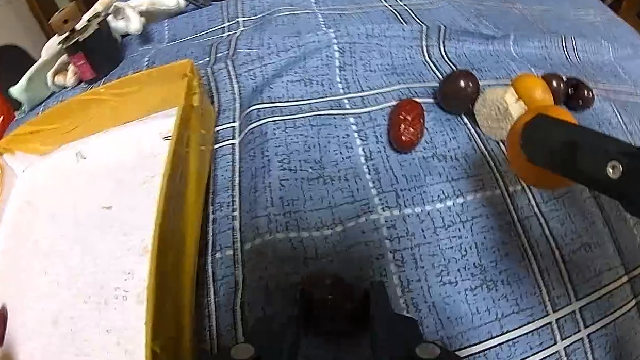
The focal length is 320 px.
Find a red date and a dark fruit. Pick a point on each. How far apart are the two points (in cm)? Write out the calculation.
Red date: at (407, 120), depth: about 15.9 cm
Dark fruit: at (458, 90), depth: about 16.4 cm
Difference across the image: about 4.0 cm
Depth difference = 16.4 - 15.9 = 0.5 cm
Distance = sqrt(difference across the image^2 + depth difference^2) = sqrt(4.0^2 + 0.5^2) = 4.0 cm
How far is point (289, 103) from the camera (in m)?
0.183
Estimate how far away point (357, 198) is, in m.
0.153
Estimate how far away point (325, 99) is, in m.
0.186
